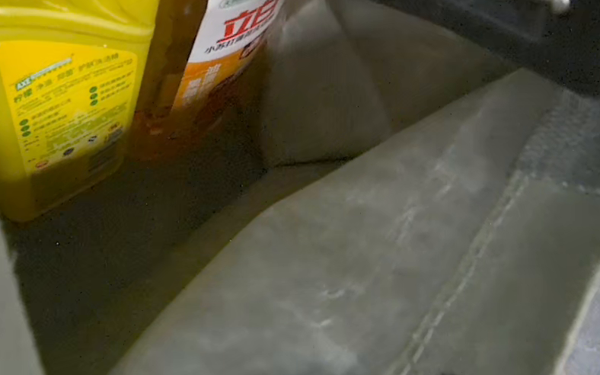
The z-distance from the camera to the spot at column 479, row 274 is 13.4 cm.
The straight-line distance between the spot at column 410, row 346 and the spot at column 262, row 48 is 21.9 cm.
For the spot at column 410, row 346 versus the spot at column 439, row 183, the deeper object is the spot at column 439, row 183.
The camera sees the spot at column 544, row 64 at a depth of 13.9 cm.
